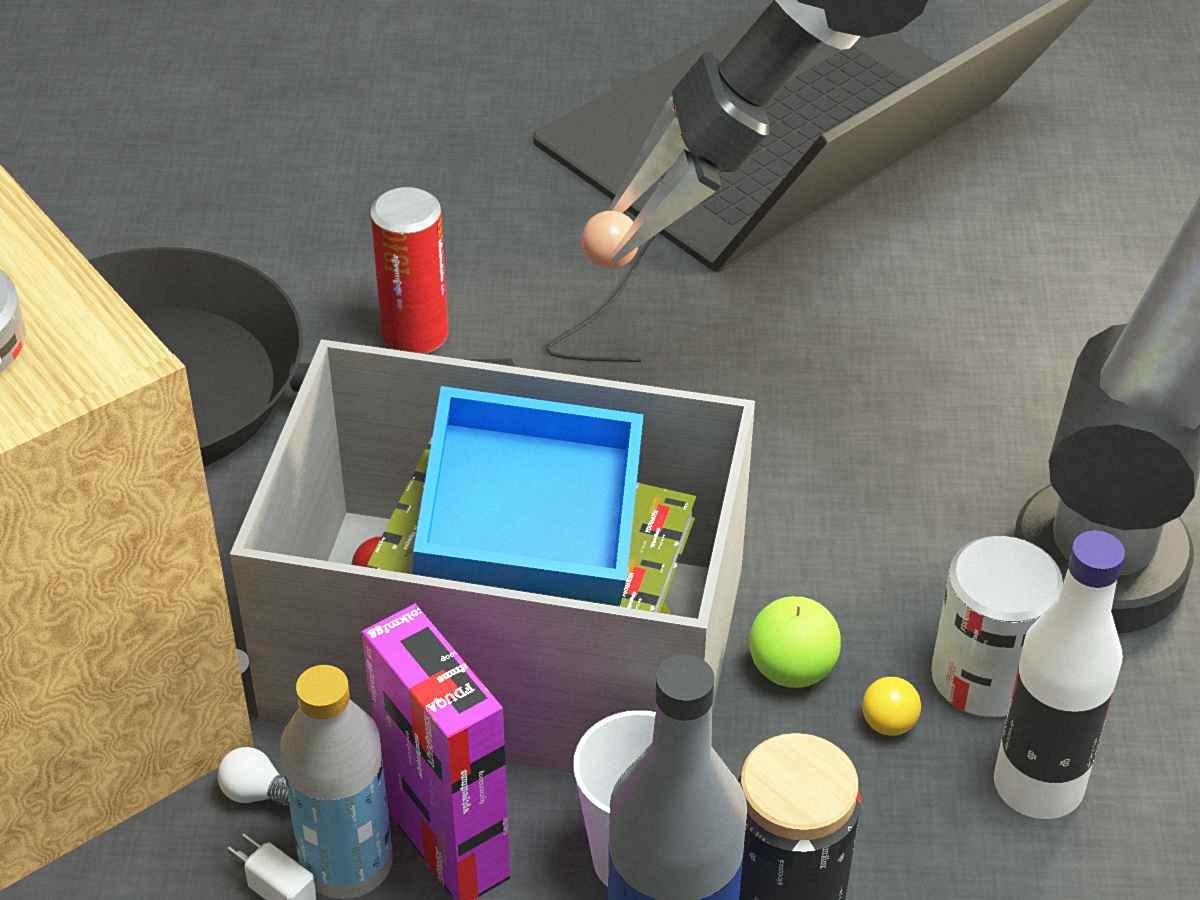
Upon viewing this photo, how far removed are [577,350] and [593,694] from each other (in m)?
0.423

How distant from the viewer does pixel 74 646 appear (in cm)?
127.8

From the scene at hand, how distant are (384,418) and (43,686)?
1.102ft

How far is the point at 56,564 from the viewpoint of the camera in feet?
4.025

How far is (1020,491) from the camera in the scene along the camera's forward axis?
1.618 meters

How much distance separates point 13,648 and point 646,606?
393 millimetres

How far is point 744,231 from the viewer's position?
1.726 metres

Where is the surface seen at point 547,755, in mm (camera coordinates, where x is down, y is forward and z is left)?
(202, 1428, 35)

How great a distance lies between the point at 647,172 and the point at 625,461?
0.691 feet

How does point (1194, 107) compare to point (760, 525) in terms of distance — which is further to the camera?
point (1194, 107)

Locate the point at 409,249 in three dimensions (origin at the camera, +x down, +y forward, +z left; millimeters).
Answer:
(-152, 1634, 144)

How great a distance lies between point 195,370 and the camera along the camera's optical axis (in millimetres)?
1698

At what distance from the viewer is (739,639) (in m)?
1.517

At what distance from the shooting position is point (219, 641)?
136.0cm

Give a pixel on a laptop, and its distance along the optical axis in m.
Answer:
(798,121), 1.912 m

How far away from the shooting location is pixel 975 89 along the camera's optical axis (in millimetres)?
1813

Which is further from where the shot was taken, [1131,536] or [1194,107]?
[1194,107]
